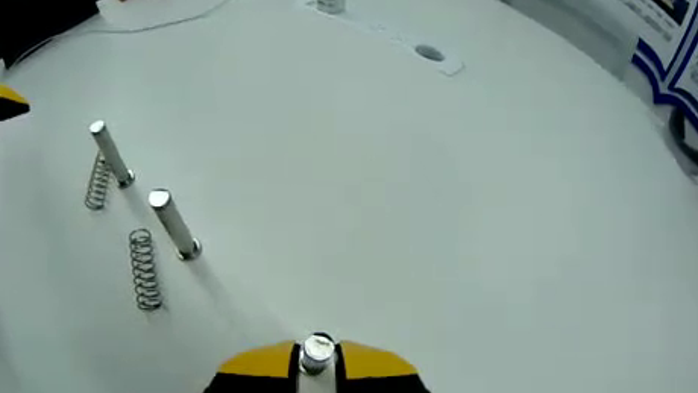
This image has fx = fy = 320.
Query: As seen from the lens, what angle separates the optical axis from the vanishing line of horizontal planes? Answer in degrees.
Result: 53 deg
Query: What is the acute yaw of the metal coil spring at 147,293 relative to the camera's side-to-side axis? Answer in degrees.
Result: 63 deg
